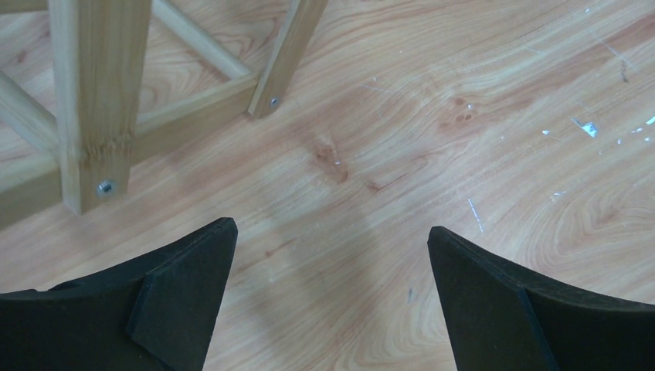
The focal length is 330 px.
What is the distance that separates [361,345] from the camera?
0.198 m

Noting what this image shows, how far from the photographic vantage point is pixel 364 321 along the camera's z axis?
200 millimetres

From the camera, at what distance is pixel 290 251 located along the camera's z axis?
203 mm

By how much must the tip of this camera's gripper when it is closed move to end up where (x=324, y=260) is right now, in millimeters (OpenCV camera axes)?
(-5, 25, 54)

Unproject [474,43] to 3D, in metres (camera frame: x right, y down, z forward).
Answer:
(0.093, -0.095, 0.217)

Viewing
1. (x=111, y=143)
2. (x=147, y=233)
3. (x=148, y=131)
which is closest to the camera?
(x=111, y=143)

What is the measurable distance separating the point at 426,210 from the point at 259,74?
129mm

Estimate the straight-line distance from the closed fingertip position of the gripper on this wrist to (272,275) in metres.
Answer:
0.072

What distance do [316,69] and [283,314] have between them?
15.4cm

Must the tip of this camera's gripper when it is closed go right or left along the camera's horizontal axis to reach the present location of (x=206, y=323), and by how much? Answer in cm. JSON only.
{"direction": "left", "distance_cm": 4.5}

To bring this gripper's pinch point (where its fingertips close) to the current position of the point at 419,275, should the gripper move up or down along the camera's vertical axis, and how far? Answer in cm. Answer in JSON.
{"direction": "down", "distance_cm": 3.4}

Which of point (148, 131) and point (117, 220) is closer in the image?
point (148, 131)

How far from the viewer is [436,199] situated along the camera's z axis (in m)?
0.207

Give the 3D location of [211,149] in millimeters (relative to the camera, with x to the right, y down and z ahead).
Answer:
(-77, -25, 209)

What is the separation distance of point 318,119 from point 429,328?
0.474 ft

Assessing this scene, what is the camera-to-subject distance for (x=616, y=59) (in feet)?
0.709

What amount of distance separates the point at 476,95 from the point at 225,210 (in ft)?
0.575

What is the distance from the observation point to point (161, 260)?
0.311ft

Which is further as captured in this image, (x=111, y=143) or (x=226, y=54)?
(x=226, y=54)

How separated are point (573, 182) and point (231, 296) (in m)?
0.224

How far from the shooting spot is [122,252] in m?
0.202

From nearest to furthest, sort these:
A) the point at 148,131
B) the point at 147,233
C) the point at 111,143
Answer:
the point at 111,143 < the point at 148,131 < the point at 147,233

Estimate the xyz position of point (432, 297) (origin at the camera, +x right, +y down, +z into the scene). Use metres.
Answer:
(0.060, 0.066, 0.201)

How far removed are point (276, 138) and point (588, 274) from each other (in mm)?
211

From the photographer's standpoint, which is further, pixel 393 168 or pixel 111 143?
pixel 393 168

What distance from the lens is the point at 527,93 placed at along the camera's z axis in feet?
0.701

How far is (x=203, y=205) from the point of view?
0.205m
